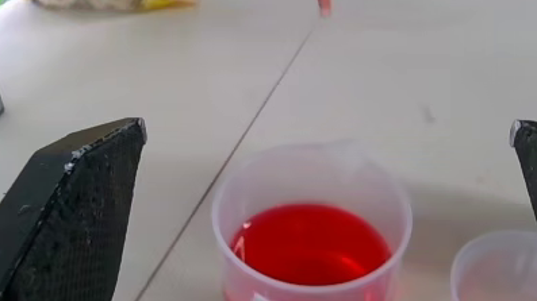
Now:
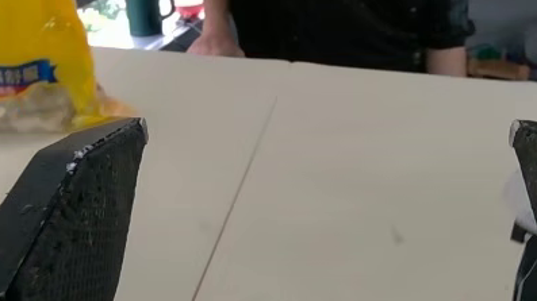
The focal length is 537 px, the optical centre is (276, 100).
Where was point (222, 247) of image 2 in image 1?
[266, 111]
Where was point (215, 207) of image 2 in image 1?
[264, 80]
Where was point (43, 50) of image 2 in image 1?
out of view
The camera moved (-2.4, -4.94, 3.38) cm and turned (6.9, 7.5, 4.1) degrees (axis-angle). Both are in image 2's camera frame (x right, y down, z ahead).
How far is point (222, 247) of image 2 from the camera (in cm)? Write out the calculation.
Same point in image 1: (266, 111)
Lens distortion: small
With the camera's turn undone = (266, 111) rotated by (-6.9, -7.5, -4.1) degrees = (198, 180)
Disparity in y = 180 - 247 = -67 px
Pixels from centre = 180 - 100 = 80 px
Depth = (focal length * move down - pixels from centre * move ahead) / disparity = (537 * (-4.94) - 80 * 3.38) / (-67) = (-2652.78 - 270.4) / (-67) = -2923.18 / (-67) = 43.6 cm
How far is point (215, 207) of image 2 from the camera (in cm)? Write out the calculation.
Same point in image 1: (264, 80)
Lens distortion: small
With the camera's turn undone = (264, 80) rotated by (-6.9, -7.5, -4.1) degrees = (194, 148)
Disparity in y = 148 - 207 = -59 px
Pixels from centre = 148 - 100 = 48 px
Depth = (focal length * move down - pixels from centre * move ahead) / disparity = (537 * (-4.94) - 48 * 3.38) / (-59) = (-2652.78 - 162.24) / (-59) = -2815.02 / (-59) = 47.7 cm
